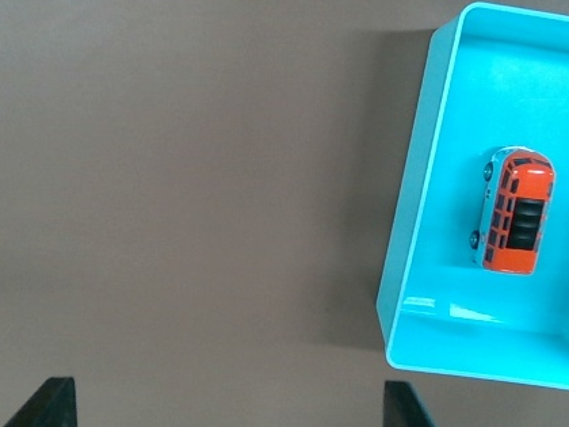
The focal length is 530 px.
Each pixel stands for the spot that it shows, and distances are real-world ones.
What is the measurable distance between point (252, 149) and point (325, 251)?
132 millimetres

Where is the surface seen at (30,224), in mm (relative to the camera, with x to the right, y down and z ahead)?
(-266, 11, 540)

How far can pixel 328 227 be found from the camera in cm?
55.2

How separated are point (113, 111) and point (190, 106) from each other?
0.078 metres

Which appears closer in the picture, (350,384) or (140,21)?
(140,21)

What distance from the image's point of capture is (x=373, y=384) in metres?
0.597

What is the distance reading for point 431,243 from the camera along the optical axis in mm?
561

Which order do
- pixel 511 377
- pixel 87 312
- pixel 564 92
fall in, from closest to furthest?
pixel 511 377
pixel 564 92
pixel 87 312

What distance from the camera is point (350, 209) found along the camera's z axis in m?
0.548

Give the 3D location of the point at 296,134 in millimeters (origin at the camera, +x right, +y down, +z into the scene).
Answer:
(11, -79, 527)

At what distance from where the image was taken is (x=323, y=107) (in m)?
0.521

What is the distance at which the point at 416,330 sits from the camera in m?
0.560

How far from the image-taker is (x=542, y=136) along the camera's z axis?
536mm

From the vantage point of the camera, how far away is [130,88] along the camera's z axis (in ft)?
1.674

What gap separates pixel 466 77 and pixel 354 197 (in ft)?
0.530

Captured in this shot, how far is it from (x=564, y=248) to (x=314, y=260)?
267 mm

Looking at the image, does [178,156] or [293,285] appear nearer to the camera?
[178,156]

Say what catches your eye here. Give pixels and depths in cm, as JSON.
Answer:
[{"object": "box", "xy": [411, 243], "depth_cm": 45.6}, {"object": "bus", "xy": [516, 212], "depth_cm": 50.3}]
